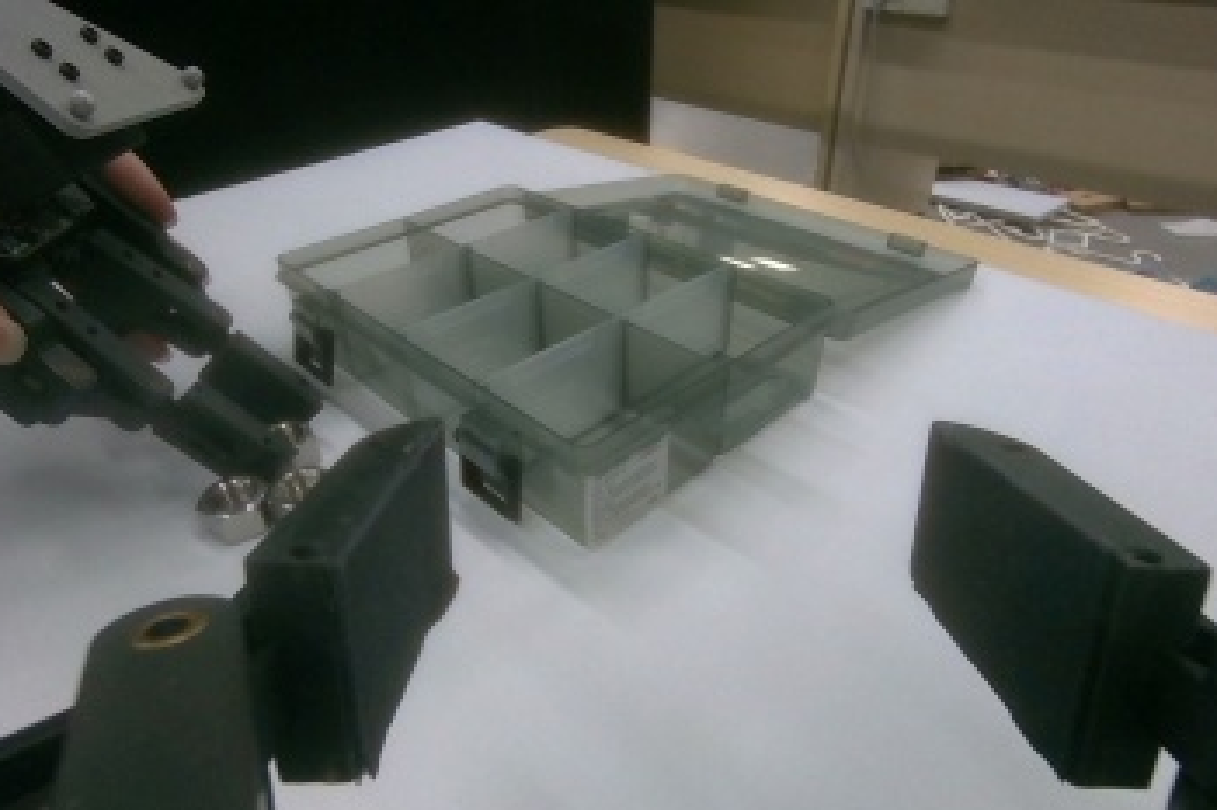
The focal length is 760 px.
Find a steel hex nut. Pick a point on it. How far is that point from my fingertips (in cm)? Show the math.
Where the fingertips would meet: pixel (674, 462), depth ≈ 11.2 cm
Steel hex nut: pixel (227, 505), depth ≈ 24.1 cm
Forward = object depth − fingertip depth = 24.1 − 11.2 = 12.9 cm
Right of the fingertips ≈ -13.2 cm
Down from the fingertips ≈ 2.2 cm
Total distance = √(forward² + right² + down²) = √(12.9² + (-13.2)² + 2.2²) = 18.6 cm
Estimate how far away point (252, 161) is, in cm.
89.2
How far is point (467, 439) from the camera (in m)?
0.237
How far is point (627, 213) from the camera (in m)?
0.447
